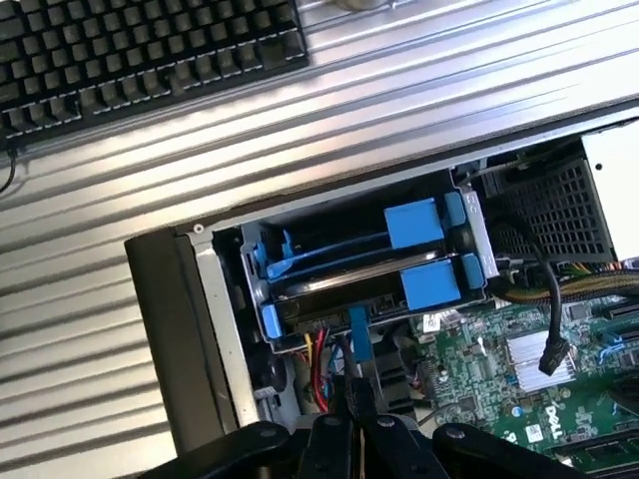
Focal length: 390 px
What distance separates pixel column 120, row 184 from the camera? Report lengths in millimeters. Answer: 374 millimeters
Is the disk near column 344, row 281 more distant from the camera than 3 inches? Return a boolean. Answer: True
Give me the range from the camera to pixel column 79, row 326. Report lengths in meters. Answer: 0.374 meters
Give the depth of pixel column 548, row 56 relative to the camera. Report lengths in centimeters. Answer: 35.3 centimeters
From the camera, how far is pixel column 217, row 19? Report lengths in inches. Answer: 13.2 inches
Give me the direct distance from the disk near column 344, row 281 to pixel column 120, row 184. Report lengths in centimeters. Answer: 27.5 centimeters
